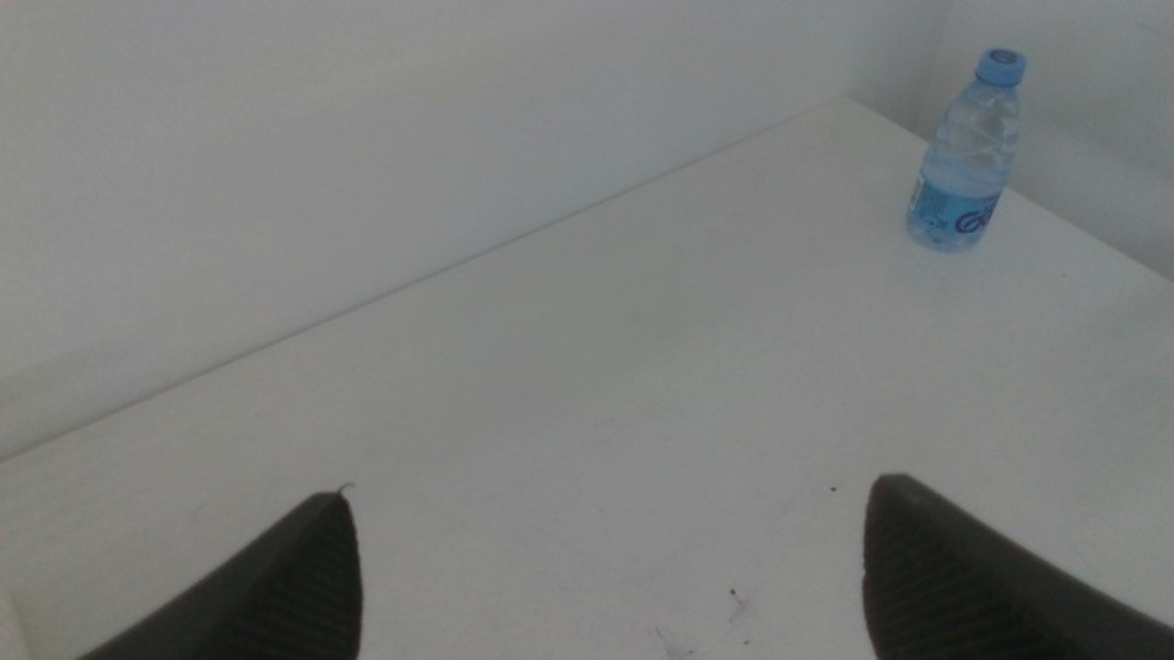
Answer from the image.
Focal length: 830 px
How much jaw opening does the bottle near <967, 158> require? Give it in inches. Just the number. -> 2.4
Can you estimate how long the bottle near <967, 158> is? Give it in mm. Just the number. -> 159
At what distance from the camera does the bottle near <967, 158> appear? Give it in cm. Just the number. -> 63.9
